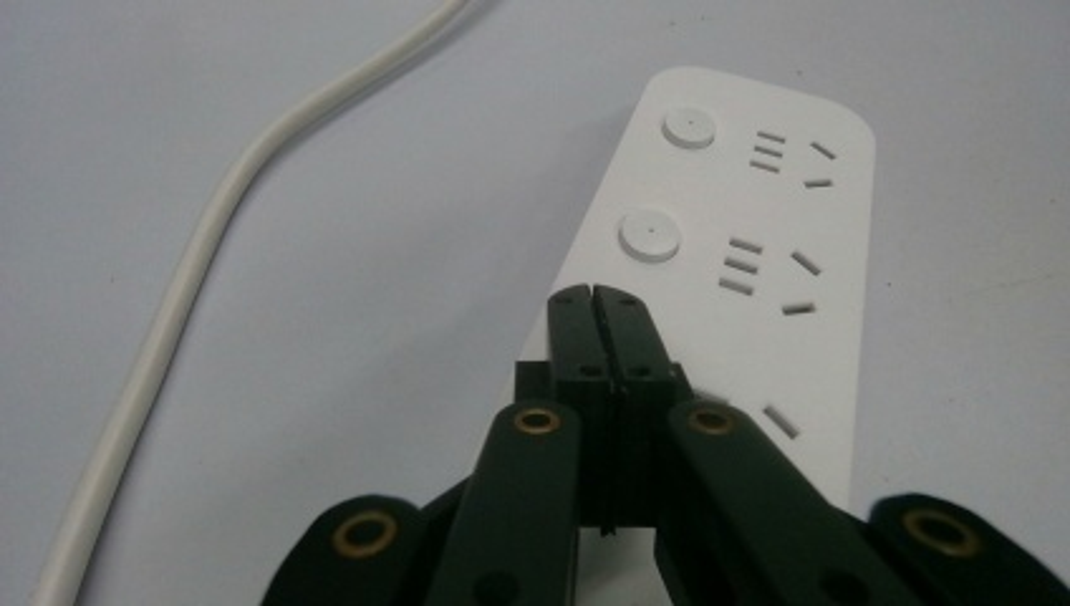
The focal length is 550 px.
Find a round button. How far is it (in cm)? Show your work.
Position in the image: (647, 233)
Endpoints: (619, 236), (680, 236)
Size in pixels = 680 - 619 = 61 px
Actual size ≈ 1.5 cm
Depth = focal length · actual size / size in pixels = 550 · 1.5 / 61 = 13.5 cm
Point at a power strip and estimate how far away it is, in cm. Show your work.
Position in the image: (725, 225)
Endpoints: (599, 193), (862, 316)
Size in pixels = √((862 - 599)² + (316 - 193)²) = 290 px
Actual size ≈ 6.7 cm
Depth = focal length · actual size / size in pixels = 550 · 6.7 / 290 = 12.7 cm
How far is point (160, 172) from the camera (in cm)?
18.2
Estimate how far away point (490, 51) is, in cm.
22.4
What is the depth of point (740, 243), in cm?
13.3
